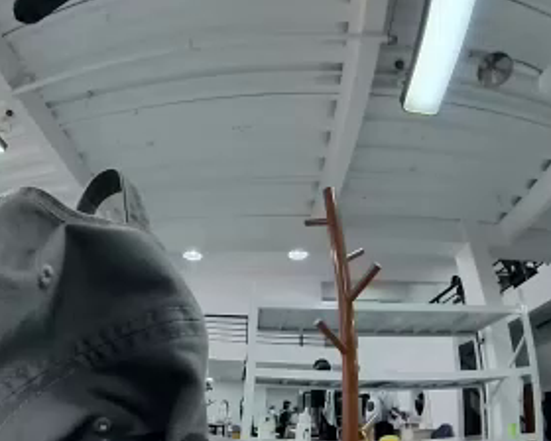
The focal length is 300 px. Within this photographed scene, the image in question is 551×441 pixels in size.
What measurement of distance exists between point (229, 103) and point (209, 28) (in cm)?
47.9

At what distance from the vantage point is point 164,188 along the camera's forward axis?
8.098 feet

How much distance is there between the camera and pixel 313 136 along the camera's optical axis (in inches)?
85.63

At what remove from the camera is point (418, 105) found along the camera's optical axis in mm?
1548

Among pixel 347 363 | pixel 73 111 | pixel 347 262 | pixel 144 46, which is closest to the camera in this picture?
pixel 347 363

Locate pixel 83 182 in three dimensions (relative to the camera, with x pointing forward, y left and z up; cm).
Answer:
(211.1, 151.5, 38.4)

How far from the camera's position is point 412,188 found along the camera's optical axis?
2641 millimetres

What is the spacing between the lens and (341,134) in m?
1.952

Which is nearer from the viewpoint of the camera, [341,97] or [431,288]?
[341,97]

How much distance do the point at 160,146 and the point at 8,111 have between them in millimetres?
1158

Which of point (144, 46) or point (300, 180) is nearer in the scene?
point (144, 46)

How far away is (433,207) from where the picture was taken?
2.847 meters

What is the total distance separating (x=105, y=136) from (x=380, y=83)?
1.852 meters

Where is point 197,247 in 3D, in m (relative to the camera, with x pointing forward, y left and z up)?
(2.876, 0.753, -0.249)

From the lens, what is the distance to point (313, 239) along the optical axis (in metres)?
2.946

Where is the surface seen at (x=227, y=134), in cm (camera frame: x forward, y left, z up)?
(209.9, 31.3, 60.2)

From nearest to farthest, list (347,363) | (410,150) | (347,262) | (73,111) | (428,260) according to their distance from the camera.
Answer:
(347,363) < (347,262) < (73,111) < (410,150) < (428,260)

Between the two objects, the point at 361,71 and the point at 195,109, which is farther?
the point at 195,109

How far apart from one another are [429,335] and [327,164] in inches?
65.01

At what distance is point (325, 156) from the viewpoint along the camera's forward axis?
7.617 ft

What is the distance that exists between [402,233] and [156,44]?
250.3 centimetres

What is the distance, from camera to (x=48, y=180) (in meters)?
2.192

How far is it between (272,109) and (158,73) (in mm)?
731
